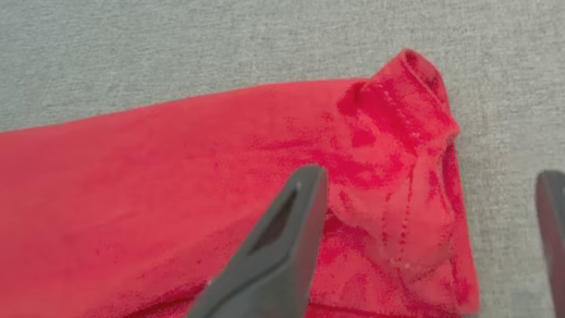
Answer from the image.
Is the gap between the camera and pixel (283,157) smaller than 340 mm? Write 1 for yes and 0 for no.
1
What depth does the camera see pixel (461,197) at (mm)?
about 157 mm
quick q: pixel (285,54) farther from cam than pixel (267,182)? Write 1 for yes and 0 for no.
1
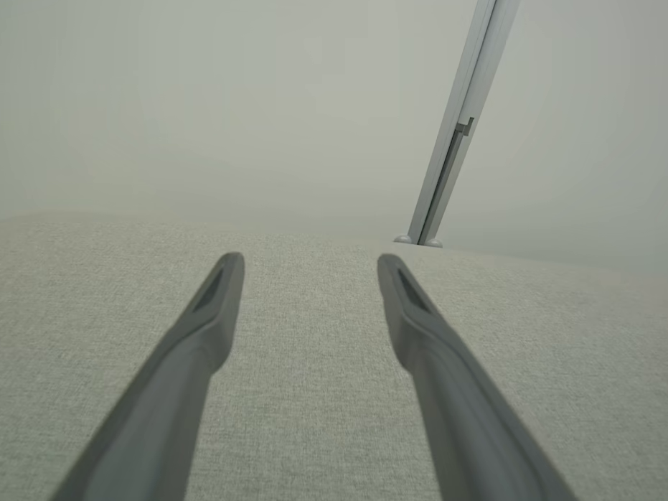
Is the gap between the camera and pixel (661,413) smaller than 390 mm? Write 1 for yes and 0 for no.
1
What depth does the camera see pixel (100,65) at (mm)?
about 595 mm
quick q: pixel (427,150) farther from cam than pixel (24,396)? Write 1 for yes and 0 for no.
1
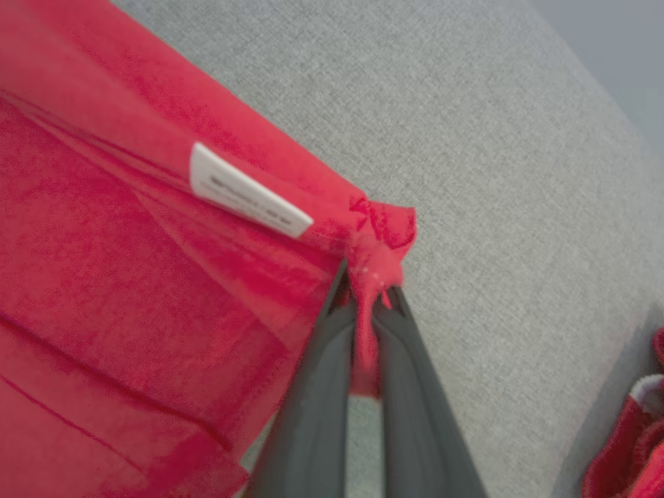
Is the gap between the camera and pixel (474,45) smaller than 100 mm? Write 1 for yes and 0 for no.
0
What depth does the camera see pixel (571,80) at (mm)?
about 207 mm
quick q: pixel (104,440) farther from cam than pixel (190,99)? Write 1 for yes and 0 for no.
0
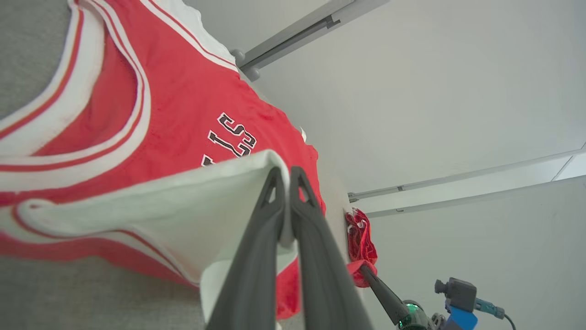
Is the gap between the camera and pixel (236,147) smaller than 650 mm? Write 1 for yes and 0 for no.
1
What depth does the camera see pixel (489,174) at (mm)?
about 1153 mm
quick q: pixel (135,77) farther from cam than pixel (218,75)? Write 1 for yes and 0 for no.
0
